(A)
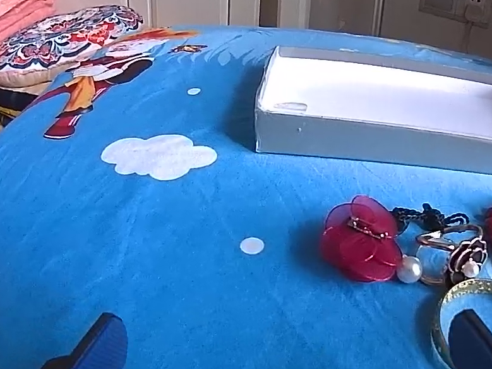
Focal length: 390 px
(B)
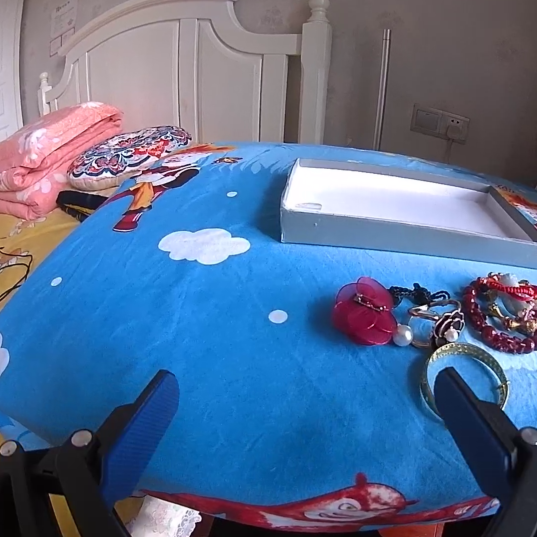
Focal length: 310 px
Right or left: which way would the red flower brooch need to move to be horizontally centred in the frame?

left

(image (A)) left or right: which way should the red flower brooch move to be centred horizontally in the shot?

left

